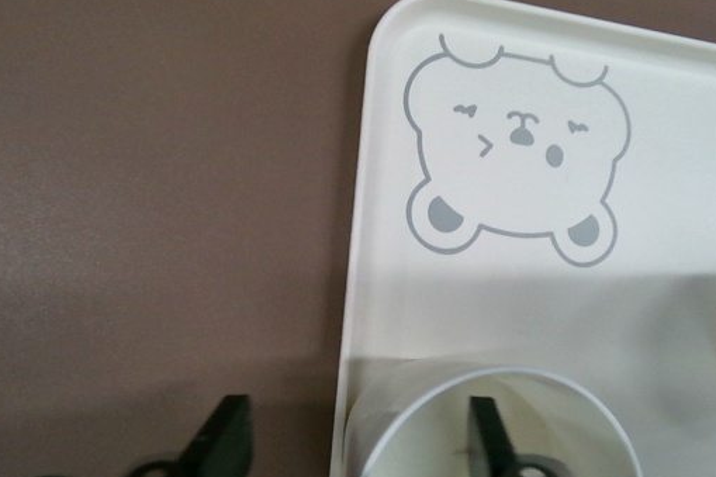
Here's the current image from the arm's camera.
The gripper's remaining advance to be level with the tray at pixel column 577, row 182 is 8 cm.
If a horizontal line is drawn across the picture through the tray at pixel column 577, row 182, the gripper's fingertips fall below it.
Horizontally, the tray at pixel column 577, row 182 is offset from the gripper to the right.
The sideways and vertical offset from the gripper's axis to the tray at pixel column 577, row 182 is 9 cm right and 8 cm up.
